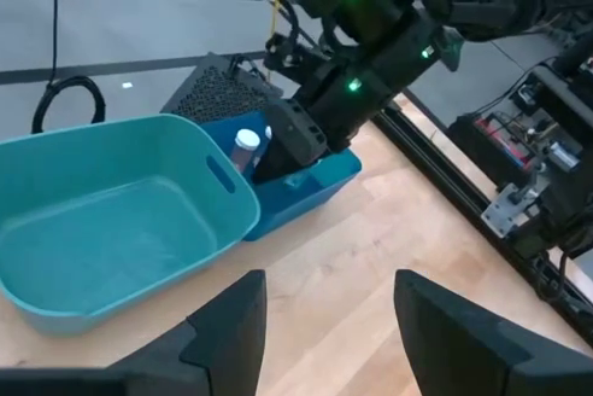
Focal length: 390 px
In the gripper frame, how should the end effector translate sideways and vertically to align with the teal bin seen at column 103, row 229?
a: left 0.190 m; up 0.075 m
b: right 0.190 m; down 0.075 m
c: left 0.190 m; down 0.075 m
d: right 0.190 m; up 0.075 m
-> c
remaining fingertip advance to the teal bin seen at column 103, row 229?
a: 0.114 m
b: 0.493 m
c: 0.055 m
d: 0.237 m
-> d
